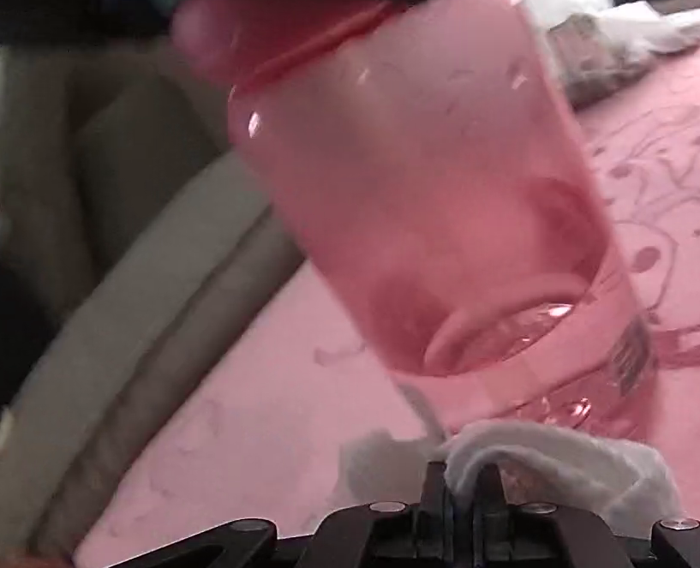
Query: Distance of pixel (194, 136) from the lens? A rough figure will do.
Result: 0.75 m
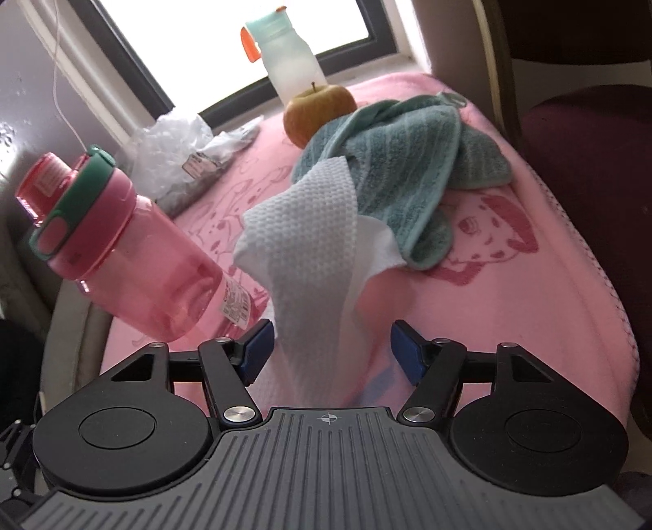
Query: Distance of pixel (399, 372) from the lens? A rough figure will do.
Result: 0.16 m
